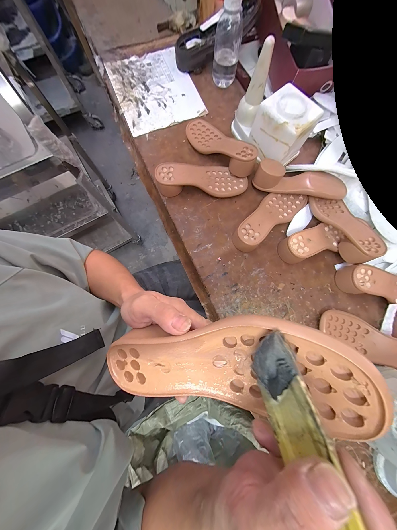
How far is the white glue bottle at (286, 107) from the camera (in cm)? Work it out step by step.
Edge pixels: (274, 36), (233, 135)
Real size ~ 25.0 cm
Apparent size = sqrt((274 - 233)**2 + (135 - 36)**2) = 107 px
Focal length ~ 170 px
Depth = focal length * real size / apparent size = 170 * 25.0 / 107 = 39.7 cm
